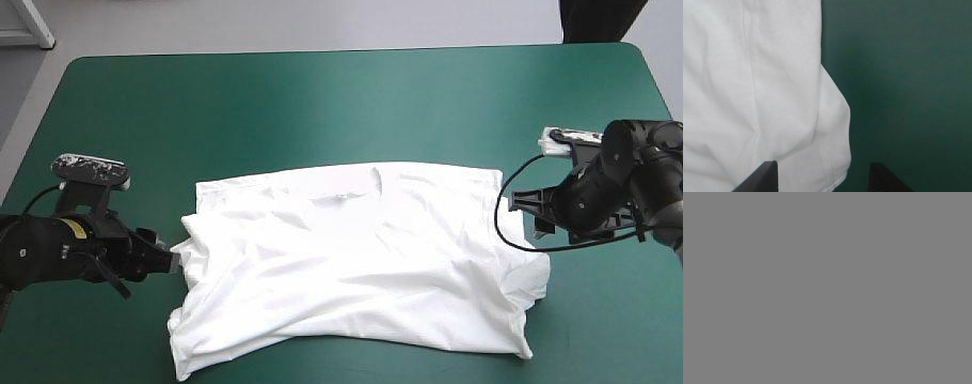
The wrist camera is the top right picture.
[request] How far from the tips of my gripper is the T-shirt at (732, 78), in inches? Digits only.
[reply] 5.2
